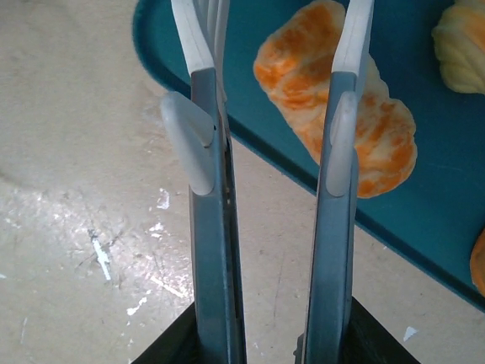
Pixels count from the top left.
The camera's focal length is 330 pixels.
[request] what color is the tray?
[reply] dark teal
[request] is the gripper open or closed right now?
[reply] The gripper is open.
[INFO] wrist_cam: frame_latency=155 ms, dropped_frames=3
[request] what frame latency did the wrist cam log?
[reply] 155 ms
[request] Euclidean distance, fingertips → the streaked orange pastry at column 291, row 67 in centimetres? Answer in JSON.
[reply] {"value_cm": 13.0}
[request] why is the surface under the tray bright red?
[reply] it isn't red, it's greyish beige
